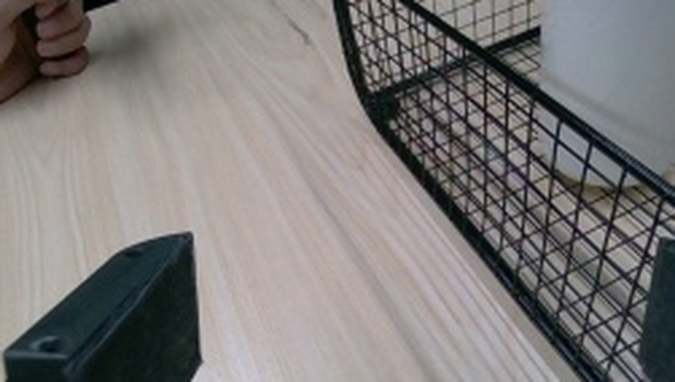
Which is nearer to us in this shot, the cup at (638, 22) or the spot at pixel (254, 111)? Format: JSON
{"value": "cup at (638, 22)"}

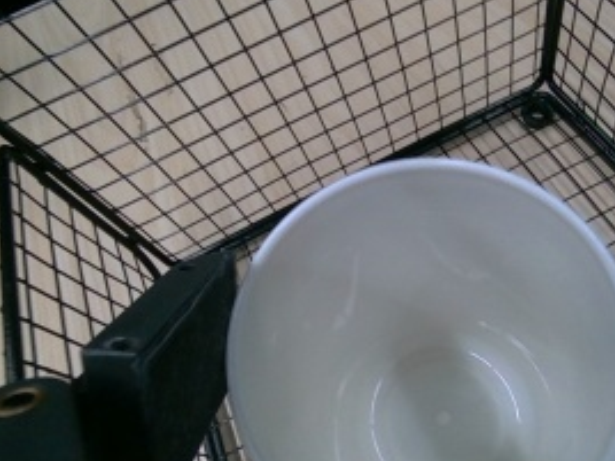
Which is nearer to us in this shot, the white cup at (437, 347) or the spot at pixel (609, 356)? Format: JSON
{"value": "spot at pixel (609, 356)"}

